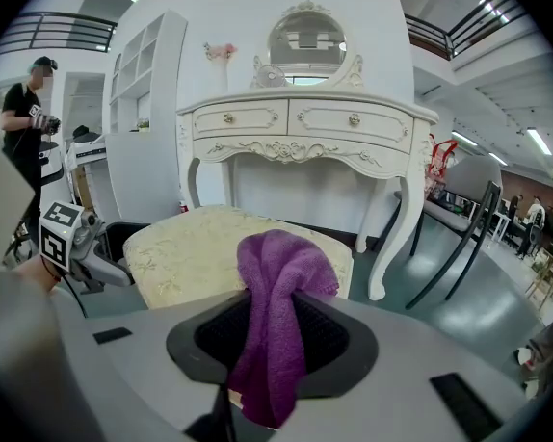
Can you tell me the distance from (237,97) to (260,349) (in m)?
0.612

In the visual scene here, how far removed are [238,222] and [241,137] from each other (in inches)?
14.26

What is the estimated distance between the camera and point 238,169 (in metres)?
0.967

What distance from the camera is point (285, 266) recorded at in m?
0.113

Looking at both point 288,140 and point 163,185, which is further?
point 163,185

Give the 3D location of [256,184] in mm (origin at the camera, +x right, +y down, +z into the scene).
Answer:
(-136, -254, 980)

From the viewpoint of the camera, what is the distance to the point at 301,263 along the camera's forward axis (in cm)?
11.4

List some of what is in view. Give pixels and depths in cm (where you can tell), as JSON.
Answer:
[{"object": "black chair", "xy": [462, 221]}, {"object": "white dressing table", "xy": [302, 125], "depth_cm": 40.3}, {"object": "person", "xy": [28, 96]}, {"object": "purple cloth", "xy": [279, 289], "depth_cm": 10.2}]

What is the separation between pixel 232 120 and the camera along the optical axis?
43.6cm

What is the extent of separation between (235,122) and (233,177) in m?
0.532

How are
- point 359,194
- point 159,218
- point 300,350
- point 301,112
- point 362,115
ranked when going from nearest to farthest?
point 300,350
point 362,115
point 301,112
point 359,194
point 159,218

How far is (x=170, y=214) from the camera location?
1.099 m

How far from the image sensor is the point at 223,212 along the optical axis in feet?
0.962

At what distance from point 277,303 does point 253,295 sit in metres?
0.019

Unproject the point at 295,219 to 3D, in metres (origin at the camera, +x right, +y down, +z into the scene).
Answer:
(0.131, -0.013, 1.007)

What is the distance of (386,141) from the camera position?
331 millimetres

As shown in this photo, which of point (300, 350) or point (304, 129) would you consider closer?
point (300, 350)

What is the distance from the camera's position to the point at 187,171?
0.574 m
